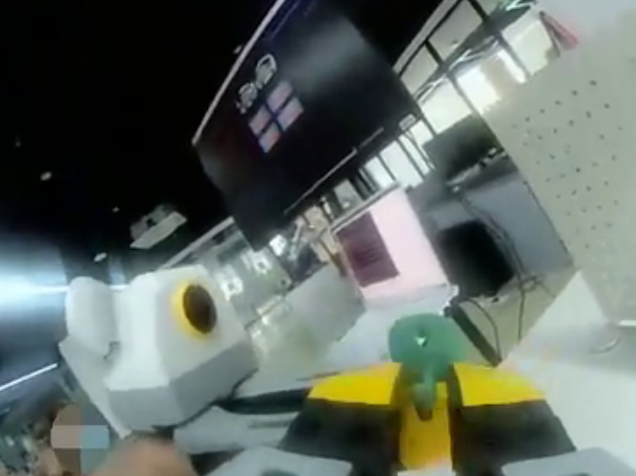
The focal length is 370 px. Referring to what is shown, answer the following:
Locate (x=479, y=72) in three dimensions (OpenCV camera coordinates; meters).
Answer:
(1.861, -1.984, 3.809)

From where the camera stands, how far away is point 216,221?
5823 millimetres

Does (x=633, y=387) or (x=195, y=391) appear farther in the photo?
(x=633, y=387)

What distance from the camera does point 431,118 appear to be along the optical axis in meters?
5.084

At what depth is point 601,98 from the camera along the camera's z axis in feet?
0.812

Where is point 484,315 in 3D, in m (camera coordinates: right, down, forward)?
(1.165, 0.593, 2.452)

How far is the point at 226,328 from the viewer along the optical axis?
0.173 metres

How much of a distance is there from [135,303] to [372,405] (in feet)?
0.361

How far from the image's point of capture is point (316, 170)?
707 mm

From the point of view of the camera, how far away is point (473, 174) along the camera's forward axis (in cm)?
274.8

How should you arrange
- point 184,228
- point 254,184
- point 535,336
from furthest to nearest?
point 184,228 > point 254,184 > point 535,336

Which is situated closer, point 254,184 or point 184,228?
point 254,184

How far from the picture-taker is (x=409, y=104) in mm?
523

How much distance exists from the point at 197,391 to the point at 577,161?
15.58 inches

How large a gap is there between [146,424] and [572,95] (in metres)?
0.409

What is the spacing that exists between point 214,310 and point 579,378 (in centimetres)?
46.7

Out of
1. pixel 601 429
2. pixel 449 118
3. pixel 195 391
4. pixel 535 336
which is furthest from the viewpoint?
pixel 449 118

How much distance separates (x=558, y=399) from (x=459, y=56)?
177.83 inches

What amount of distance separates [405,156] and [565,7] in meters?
3.906

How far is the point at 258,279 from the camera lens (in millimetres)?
5623

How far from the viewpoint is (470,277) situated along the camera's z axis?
2673 mm

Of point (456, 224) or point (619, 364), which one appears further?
point (456, 224)

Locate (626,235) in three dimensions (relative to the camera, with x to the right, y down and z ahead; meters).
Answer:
(0.334, 0.008, 0.306)
